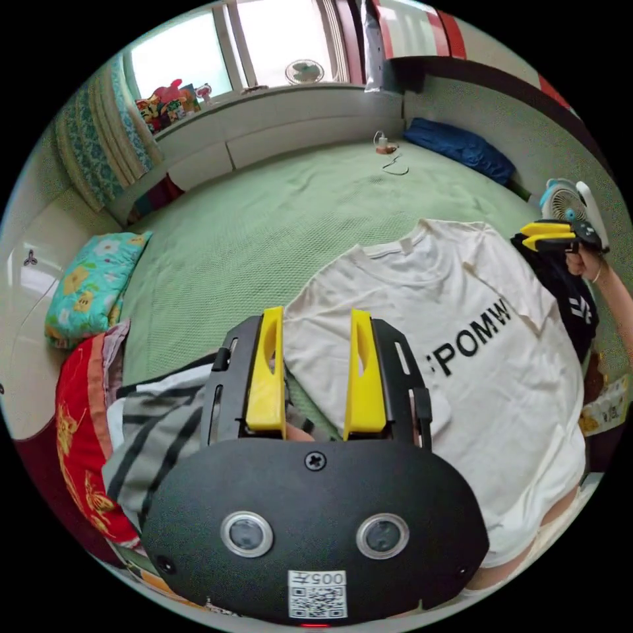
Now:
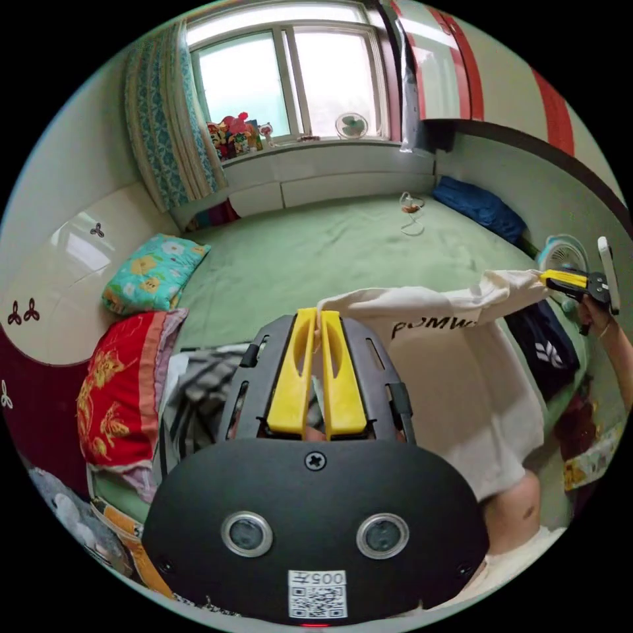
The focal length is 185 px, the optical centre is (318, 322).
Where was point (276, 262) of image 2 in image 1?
[229, 227]
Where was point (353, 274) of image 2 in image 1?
[340, 222]
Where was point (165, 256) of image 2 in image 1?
[98, 260]
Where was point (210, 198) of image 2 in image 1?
[146, 178]
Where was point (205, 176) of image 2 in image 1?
[136, 155]
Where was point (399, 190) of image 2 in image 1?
[367, 134]
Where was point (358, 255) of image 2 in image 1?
[338, 200]
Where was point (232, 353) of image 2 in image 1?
[177, 387]
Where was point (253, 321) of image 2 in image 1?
[207, 317]
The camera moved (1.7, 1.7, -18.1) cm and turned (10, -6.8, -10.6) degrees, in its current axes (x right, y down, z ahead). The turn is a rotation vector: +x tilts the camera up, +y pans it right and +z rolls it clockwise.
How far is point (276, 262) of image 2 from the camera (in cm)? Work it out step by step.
In image 1: (229, 227)
Lens distortion: too large to triangulate
Estimated depth ≈ 71.4 cm
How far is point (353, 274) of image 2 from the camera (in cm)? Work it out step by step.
In image 1: (340, 222)
Lens distortion: too large to triangulate
Estimated depth ≈ 60.1 cm
